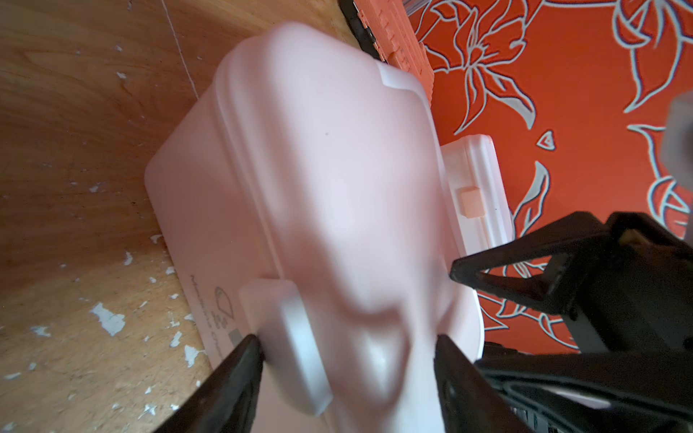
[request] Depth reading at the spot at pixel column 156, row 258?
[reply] ~164 mm
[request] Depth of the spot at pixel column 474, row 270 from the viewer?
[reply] ~161 mm
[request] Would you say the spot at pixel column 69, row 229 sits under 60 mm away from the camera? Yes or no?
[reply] No
